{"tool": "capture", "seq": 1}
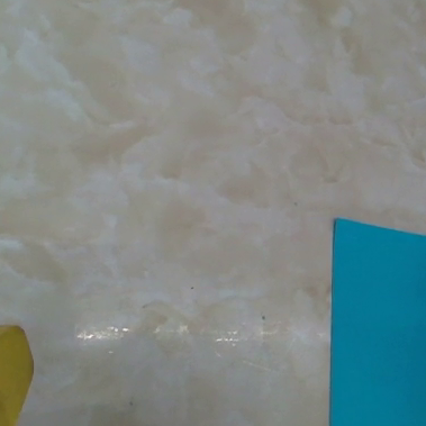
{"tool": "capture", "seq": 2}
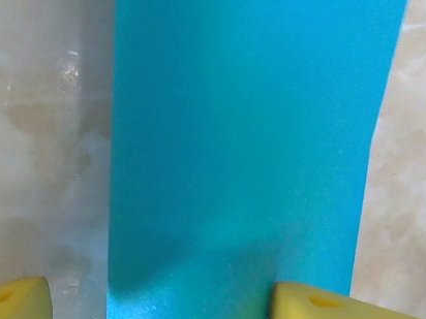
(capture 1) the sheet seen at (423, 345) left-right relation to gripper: Right.
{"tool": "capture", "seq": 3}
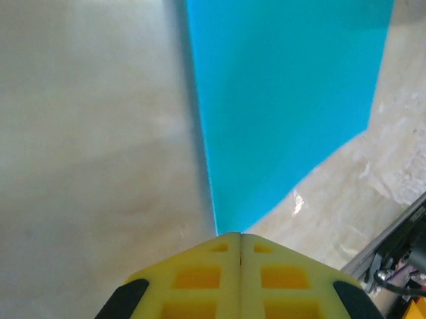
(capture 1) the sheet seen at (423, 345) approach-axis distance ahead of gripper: 0.151 meters.
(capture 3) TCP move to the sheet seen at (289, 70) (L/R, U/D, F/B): 0.015 meters to the right, 0.051 meters up, 0.022 meters forward.
